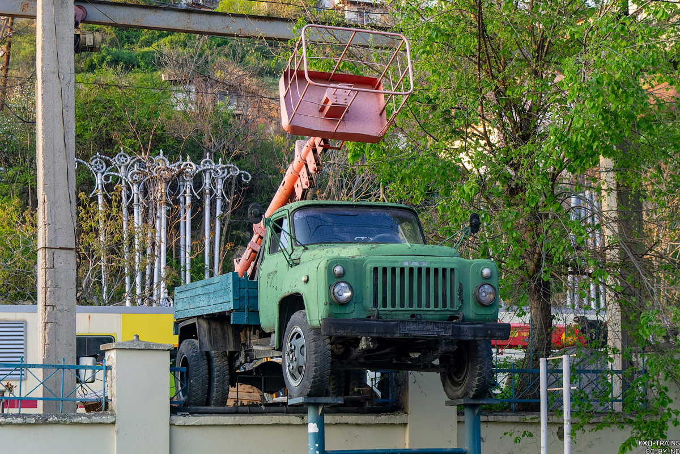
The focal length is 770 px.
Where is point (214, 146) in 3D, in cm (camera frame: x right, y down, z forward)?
(-483, -309, 2952)

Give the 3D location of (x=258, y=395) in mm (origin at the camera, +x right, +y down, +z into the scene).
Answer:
(-1440, 2965, 13484)

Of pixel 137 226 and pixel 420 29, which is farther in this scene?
pixel 137 226

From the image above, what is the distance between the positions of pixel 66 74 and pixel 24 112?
59.5 feet

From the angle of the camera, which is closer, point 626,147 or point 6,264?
point 626,147

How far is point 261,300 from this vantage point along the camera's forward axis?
9664 mm

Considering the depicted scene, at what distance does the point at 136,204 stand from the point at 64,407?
11194mm

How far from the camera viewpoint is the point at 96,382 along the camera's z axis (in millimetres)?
14180

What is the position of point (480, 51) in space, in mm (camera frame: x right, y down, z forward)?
(2063, -2580, 11281)

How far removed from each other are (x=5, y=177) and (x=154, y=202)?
24.8ft

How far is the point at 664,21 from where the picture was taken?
11.2m

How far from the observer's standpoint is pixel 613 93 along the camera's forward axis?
9508mm

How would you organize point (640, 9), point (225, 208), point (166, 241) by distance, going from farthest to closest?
point (225, 208)
point (166, 241)
point (640, 9)

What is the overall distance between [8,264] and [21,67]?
14836 millimetres

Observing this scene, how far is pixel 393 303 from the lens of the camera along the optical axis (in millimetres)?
7832

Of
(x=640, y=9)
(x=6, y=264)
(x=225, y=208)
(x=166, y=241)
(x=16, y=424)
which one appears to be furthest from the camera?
(x=225, y=208)

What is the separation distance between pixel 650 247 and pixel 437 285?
17.3 feet

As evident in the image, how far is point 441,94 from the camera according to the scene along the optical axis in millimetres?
11633

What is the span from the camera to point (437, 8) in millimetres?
11734

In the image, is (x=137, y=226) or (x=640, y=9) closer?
(x=640, y=9)

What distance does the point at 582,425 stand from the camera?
36.4 feet

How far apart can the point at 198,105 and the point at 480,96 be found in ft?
68.0

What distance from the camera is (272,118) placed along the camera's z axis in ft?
109
